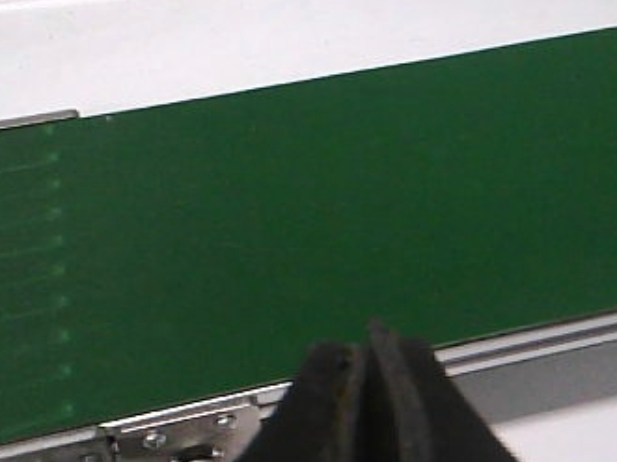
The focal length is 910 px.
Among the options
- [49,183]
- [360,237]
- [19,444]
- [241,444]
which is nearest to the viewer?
[19,444]

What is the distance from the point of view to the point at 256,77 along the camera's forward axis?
51.8 cm

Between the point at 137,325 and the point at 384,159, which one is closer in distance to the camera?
the point at 137,325

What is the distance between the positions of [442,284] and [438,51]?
0.222 m

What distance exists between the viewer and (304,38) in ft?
1.759

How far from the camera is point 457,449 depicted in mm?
89

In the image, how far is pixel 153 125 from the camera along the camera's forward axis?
40.2 centimetres

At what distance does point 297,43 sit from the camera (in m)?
0.534

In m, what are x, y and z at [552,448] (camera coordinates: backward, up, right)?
(-0.377, -0.089, 0.101)

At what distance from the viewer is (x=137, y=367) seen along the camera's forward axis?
1.079ft

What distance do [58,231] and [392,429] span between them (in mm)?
291

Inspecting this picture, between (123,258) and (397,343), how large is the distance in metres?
0.255

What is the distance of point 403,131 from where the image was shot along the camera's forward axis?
394mm

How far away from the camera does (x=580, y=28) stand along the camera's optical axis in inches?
21.03

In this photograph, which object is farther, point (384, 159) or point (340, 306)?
point (384, 159)

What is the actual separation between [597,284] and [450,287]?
0.183 ft

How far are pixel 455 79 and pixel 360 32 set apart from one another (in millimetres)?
140

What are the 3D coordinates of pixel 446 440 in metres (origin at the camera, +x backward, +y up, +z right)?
(-0.091, -0.021, 0.014)

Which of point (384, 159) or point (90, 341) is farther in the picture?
point (384, 159)

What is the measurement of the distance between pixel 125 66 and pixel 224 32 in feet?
0.201

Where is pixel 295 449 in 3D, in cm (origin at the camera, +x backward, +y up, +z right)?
(-9.0, -2.1, -0.1)

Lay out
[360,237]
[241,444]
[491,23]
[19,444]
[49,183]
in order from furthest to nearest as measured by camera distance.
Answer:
[491,23], [49,183], [360,237], [241,444], [19,444]

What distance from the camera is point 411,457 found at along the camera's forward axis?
0.289ft
